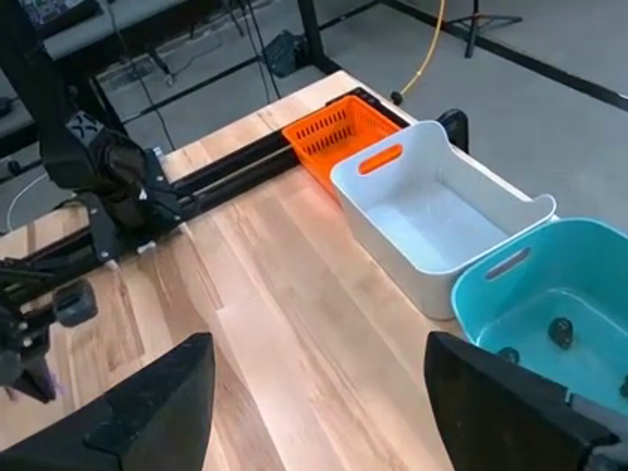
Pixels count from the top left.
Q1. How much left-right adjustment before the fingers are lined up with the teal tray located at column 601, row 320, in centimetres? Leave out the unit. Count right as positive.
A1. 26

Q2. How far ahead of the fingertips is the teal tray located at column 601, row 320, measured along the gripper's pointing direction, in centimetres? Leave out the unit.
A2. 28

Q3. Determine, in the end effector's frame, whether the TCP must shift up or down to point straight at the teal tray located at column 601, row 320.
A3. down

